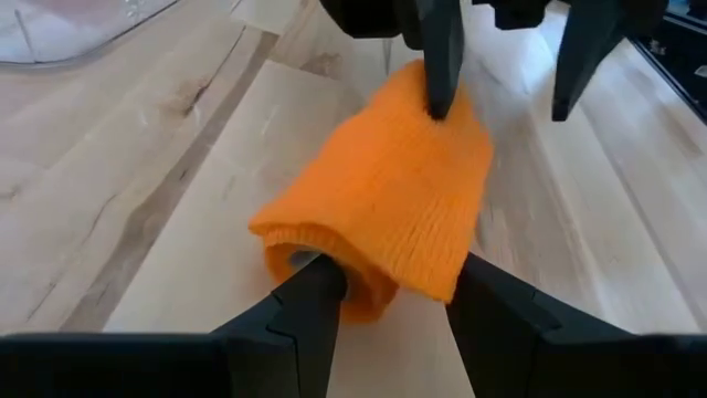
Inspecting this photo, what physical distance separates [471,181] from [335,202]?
0.156 feet

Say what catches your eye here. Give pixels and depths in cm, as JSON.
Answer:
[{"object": "roll", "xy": [387, 210], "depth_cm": 8.9}]

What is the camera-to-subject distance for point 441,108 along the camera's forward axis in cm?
12.1

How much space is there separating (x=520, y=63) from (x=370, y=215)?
0.952 ft

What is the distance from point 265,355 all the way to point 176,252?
0.084m

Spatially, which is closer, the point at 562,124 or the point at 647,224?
the point at 647,224

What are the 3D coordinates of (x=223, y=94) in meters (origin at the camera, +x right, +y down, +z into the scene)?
(-0.065, -0.053, 0.176)

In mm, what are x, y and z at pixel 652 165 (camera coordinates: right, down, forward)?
(212, -27, 254)

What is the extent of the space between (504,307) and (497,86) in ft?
0.784

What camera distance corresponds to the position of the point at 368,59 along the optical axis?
0.238m

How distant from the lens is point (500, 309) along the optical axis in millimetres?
69

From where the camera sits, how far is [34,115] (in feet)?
0.450

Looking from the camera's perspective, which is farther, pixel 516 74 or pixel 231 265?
pixel 516 74

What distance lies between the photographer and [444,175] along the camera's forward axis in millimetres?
106

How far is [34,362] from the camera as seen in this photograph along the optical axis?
0.034 m

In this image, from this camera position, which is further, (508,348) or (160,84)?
(160,84)

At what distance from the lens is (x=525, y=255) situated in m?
0.161

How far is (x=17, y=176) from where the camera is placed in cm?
12.0
